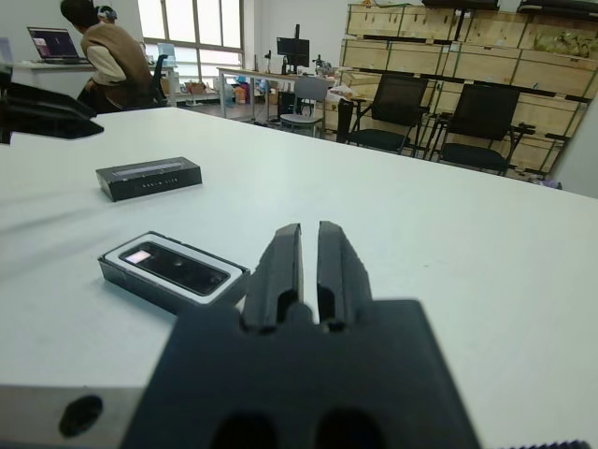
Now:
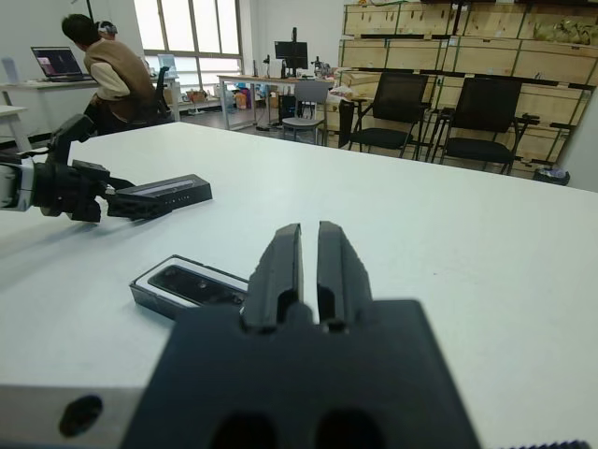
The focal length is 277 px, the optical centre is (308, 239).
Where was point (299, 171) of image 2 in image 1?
[293, 161]
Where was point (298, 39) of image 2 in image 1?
[300, 37]
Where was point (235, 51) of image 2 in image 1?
[237, 45]
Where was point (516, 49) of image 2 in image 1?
[516, 58]
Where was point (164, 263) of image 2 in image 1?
[139, 239]
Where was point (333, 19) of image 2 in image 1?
[336, 18]
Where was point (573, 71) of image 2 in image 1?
[570, 83]
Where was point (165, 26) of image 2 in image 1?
[167, 15]
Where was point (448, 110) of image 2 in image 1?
[446, 115]
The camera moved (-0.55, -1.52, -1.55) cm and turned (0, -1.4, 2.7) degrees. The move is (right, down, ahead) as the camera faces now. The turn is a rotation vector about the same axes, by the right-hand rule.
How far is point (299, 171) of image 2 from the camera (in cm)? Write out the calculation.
In image 1: (293, 161)
Lens distortion: small
Corrected for the turn = (293, 161) rotated by (0, 1.4, -2.7) degrees = (296, 162)
Parallax in y = 162 - 171 = -9 px, too small to triangulate
Depth: about 56.9 cm
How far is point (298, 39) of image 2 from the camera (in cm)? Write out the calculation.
In image 1: (300, 37)
Lens distortion: small
Corrected for the turn = (300, 37) rotated by (0, 1.4, -2.7) degrees = (297, 38)
Parallax in x = 297 - 298 = -1 px, too small to triangulate
Depth: about 380.7 cm
